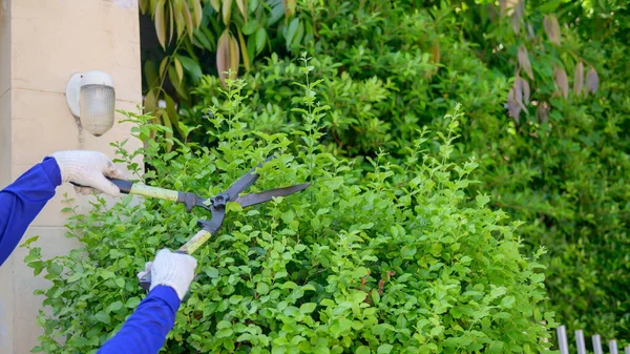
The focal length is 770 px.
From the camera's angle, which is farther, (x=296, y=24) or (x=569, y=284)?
(x=569, y=284)

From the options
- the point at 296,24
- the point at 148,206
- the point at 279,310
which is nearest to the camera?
the point at 279,310

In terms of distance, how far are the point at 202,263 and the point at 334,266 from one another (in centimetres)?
39

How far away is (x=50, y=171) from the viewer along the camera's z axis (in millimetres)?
2129

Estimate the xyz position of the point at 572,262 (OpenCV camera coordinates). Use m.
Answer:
(1.72, 0.57, 5.09)

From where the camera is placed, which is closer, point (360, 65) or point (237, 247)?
point (237, 247)

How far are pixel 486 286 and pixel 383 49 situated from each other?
193 centimetres

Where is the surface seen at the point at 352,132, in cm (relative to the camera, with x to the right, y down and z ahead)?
(19, -23, 396)

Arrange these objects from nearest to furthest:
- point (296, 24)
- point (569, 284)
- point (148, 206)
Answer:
point (148, 206), point (296, 24), point (569, 284)

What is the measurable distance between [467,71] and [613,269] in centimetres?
190

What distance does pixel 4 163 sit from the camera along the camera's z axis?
9.29ft

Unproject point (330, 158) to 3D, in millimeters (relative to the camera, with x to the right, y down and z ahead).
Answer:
(51, -63, 2557)

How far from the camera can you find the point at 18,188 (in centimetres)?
202

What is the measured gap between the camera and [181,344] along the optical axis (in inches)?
88.0

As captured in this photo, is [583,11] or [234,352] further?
[583,11]

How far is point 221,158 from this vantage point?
279 centimetres

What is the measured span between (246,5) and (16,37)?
1.16 metres

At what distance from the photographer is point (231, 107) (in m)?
2.49

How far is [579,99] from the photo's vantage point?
5.15 metres

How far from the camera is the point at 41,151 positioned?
9.25 ft

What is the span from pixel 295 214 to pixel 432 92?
81.5 inches

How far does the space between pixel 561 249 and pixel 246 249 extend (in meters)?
3.32

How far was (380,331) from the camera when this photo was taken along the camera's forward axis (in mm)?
2141
